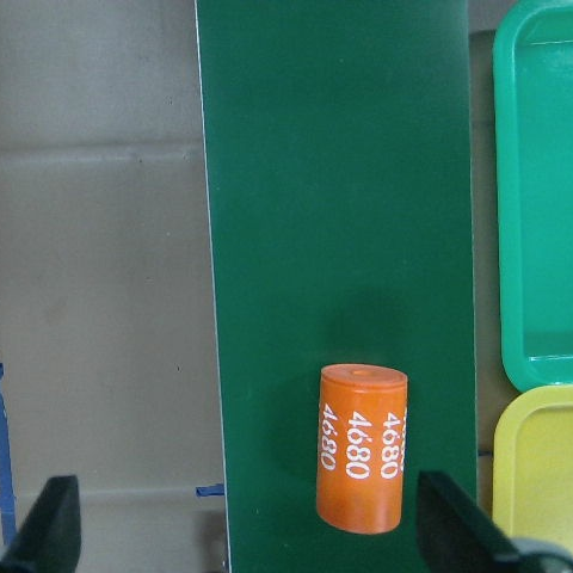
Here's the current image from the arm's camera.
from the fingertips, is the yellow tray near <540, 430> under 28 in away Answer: Yes.
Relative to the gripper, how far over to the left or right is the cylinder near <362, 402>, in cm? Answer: Right: 6.6 cm.
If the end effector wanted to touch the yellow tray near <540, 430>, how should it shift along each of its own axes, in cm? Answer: Right: 22.7 cm, down: 6.6 cm, forward: 22.6 cm.
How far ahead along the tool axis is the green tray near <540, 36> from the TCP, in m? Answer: Approximately 0.220 m.
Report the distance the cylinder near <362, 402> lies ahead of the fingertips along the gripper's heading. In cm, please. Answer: Approximately 11.3 cm.
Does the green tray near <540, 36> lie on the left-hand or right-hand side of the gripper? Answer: Right.
